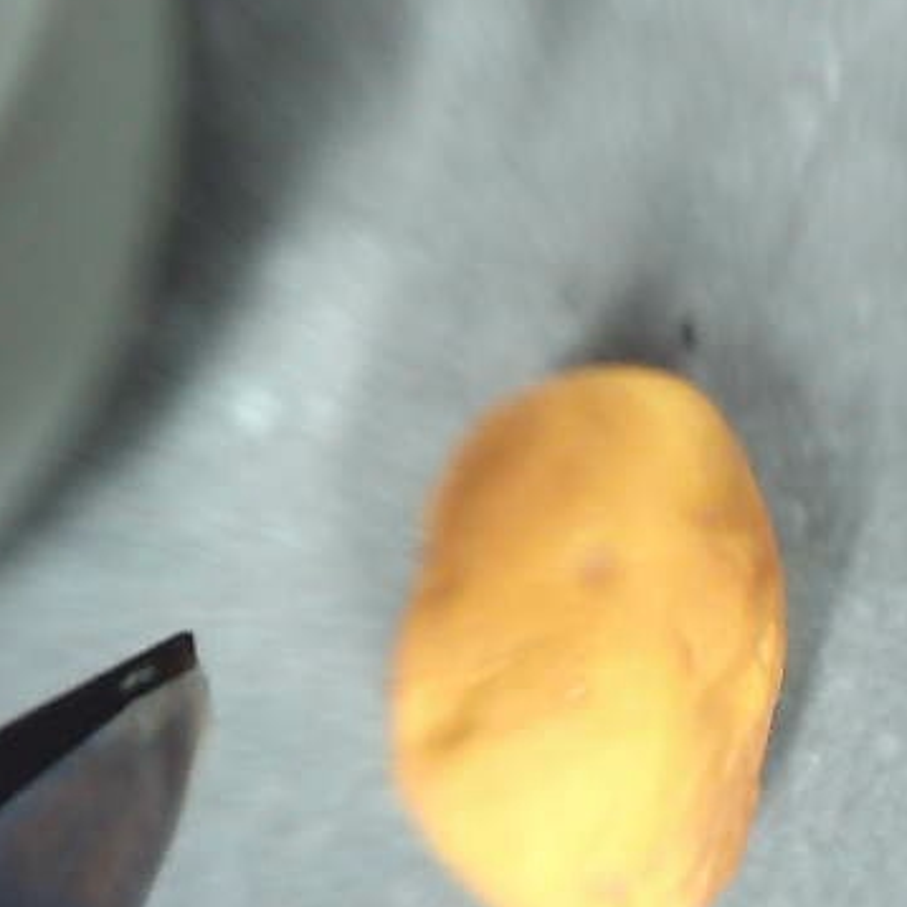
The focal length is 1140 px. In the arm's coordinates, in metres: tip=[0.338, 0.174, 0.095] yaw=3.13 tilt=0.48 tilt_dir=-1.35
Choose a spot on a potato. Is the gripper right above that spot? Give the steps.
Potato: at (586, 662)
Spot straight below the gripper: (590, 641)
Offset right in the picture ≈ 0.000 m
Offset up in the picture ≈ -0.003 m
Picture right, in the arm's axes = (cos(yaw), sin(yaw)) = (cos(3.13), sin(3.13)) = (-1.000, 0.012)
Picture up, in the arm's axes = (-sin(yaw), cos(yaw)) = (-0.012, -1.000)
Move = offset right · picture right + offset up · picture up = 0.000 · (-1.000, 0.012) + (-0.003) · (-0.012, -1.000) = (0.000, 0.003) m
Goal = tip + move = (0.338, 0.174) + (0.000, 0.003) = (0.338, 0.177) m
Distance to move = √(0.000² + 0.003²) = 0.003 m
Lined up (within 0.02 m)? 0.003 < 0.02, so yes
